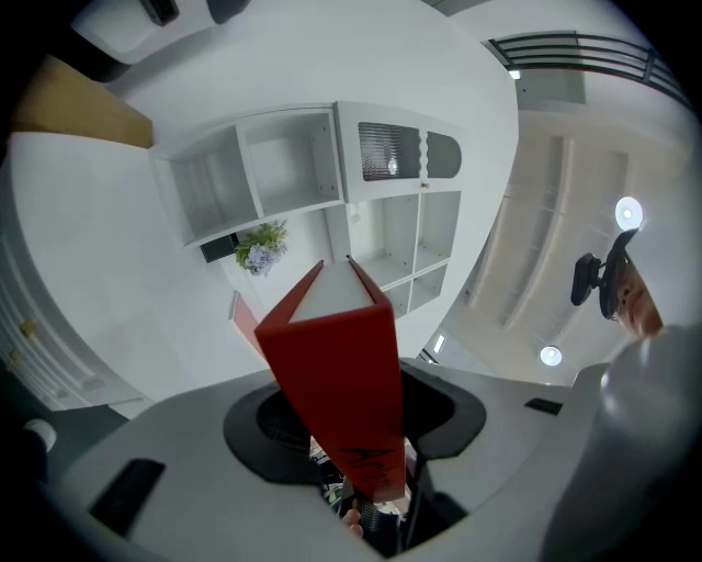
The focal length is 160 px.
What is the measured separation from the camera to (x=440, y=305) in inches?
70.56

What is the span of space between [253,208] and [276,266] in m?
0.272

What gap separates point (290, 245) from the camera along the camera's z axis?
0.709 metres

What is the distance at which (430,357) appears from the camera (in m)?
4.526

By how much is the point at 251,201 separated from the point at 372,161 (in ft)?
1.521

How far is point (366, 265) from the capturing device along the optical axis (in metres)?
0.933

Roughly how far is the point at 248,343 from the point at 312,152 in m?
0.816

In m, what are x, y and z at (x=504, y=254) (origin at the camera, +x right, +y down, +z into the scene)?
(3.597, -0.632, 3.097)

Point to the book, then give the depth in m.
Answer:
[339,372], 0.062 m

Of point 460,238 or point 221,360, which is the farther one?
point 460,238

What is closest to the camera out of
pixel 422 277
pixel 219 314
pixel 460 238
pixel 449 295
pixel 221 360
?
pixel 221 360

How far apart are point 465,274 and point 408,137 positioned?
180.8 centimetres

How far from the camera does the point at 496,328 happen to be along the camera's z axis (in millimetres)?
3487

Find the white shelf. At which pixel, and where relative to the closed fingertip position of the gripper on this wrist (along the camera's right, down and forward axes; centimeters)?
[330,188], offset (-8.1, -36.6, 40.4)

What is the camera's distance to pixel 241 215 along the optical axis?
0.542 metres

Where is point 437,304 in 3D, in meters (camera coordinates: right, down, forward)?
(0.951, 0.269, 1.732)

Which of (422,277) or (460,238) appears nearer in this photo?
(422,277)

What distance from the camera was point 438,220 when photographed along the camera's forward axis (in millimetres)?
895

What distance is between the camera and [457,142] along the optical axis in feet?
1.746
